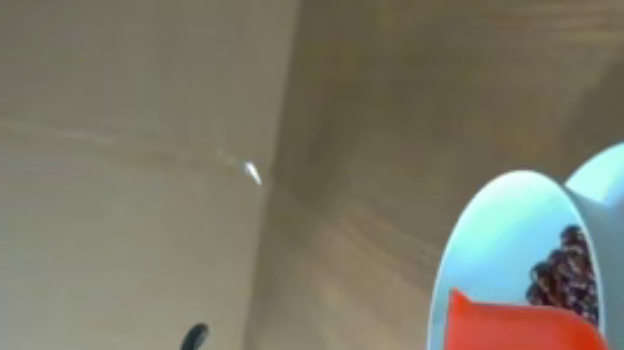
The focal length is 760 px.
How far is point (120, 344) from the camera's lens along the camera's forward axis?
3.500 feet

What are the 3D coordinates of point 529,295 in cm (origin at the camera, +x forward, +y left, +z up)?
(31.0, -9.2, -5.1)

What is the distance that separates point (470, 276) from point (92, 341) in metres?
0.846

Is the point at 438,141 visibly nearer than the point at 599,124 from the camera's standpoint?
No

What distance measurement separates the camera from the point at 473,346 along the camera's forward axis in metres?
0.114

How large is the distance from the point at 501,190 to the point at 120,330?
2.858 feet

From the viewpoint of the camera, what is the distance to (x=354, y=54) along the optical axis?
77.8 cm

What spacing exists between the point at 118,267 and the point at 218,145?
0.208 metres

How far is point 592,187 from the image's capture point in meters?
0.296

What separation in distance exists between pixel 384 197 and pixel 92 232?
1.744 feet

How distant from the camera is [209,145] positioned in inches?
41.77

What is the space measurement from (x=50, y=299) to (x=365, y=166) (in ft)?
1.778

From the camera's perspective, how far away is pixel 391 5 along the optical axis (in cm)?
69.7

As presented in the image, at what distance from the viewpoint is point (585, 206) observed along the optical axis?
232 mm

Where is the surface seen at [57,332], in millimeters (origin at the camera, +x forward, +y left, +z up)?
(1046, 326, -209)

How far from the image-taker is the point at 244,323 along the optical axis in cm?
109.2

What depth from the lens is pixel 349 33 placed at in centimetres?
80.8

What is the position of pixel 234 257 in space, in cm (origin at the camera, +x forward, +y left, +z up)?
(108.5, 10.2, -11.7)

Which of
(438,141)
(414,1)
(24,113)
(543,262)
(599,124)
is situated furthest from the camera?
(24,113)

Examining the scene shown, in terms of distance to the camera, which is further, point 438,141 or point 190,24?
point 190,24

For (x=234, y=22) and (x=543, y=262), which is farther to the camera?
(x=234, y=22)

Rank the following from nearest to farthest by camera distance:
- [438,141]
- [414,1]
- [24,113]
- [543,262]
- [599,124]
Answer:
[543,262], [599,124], [438,141], [414,1], [24,113]

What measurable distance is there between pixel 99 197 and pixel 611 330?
35.67 inches
